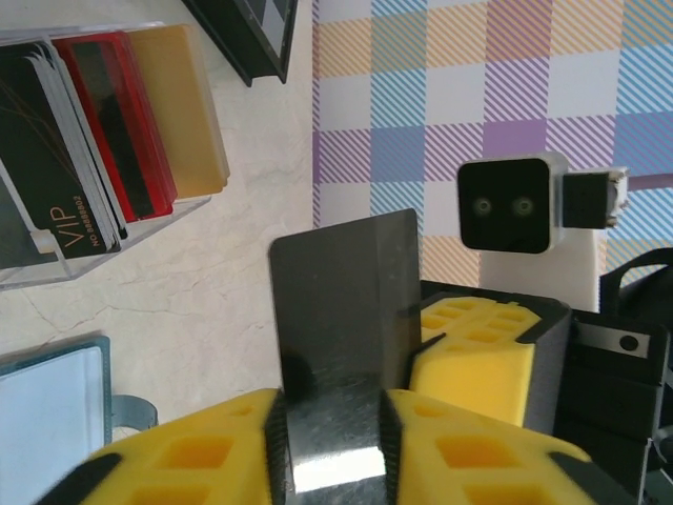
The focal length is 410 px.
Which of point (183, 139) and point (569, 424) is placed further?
point (183, 139)

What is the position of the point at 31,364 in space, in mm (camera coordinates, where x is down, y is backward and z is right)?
(59, -217, -159)

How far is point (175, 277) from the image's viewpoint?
1.088ft

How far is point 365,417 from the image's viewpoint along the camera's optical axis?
0.333ft

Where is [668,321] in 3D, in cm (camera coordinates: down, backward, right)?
(3.2, -19.1, 15.8)

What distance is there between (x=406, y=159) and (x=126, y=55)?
53.1 cm

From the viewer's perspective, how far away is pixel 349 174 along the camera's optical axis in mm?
701

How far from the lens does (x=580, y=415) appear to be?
6.18 inches

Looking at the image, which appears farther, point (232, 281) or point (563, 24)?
point (563, 24)

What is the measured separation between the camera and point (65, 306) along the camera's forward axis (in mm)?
239

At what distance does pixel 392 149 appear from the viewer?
0.677m

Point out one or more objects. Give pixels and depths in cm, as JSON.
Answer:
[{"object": "dark credit card", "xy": [342, 316], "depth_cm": 9.6}]

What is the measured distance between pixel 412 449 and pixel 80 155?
7.24 inches

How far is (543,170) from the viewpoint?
0.163m

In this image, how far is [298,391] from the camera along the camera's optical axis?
0.307 ft

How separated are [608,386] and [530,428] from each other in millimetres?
48

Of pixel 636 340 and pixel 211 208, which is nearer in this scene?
pixel 636 340

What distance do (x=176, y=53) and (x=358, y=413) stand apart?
0.200 meters
